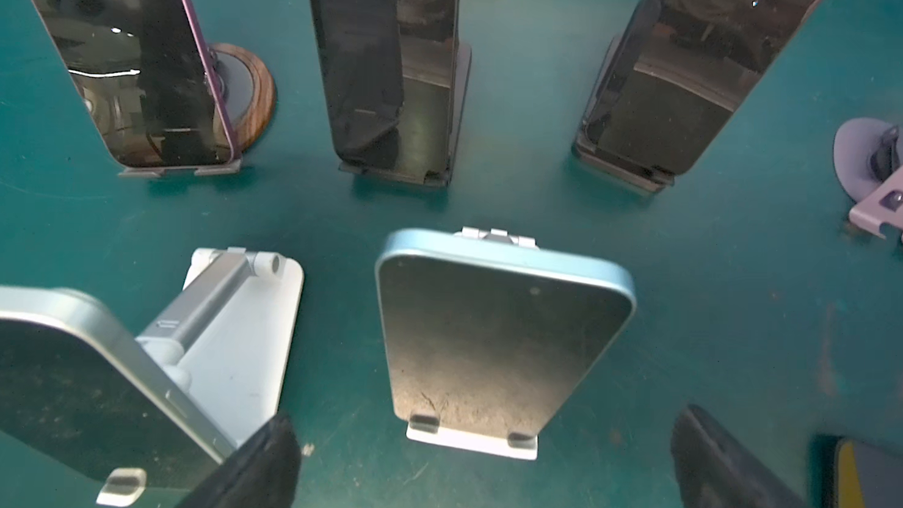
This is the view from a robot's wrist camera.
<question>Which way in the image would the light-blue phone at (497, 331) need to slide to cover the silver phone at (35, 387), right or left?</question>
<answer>Left.</answer>
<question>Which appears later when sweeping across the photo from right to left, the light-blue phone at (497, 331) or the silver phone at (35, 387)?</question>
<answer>The silver phone.</answer>
